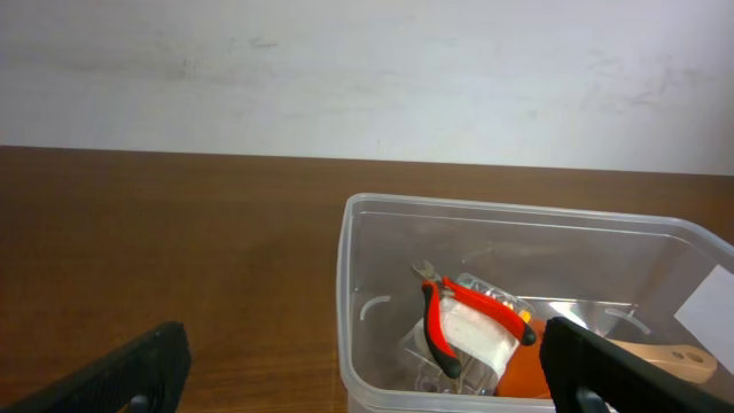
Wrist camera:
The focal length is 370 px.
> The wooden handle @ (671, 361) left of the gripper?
No.
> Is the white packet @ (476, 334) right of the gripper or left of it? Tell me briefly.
right
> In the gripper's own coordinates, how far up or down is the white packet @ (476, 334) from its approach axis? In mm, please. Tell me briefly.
You'd move 131 millimeters down.
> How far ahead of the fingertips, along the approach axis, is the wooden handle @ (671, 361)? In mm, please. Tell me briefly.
134 millimeters from the fingertips.
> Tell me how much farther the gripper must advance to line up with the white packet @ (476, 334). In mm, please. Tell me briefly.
133 millimeters ahead.
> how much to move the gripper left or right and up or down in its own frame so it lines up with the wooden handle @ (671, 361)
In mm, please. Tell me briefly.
Move 237 millimeters right and 162 millimeters down.
